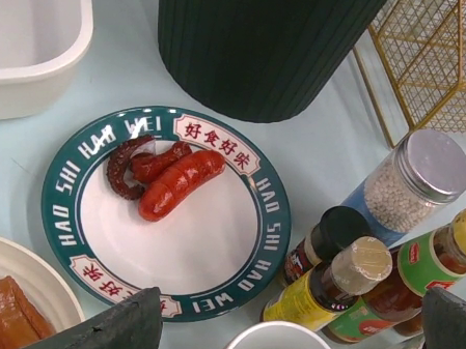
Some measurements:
Q: In comparison with the green-rimmed plate at (206, 255), is the yellow-capped sauce bottle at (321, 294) positioned left or right in the photo?
A: right
Q: Determine whether a 300mm forward translation of the gripper moves the fingertips beyond the point level with the green-rimmed plate at (206, 255). Return a boolean.
A: true
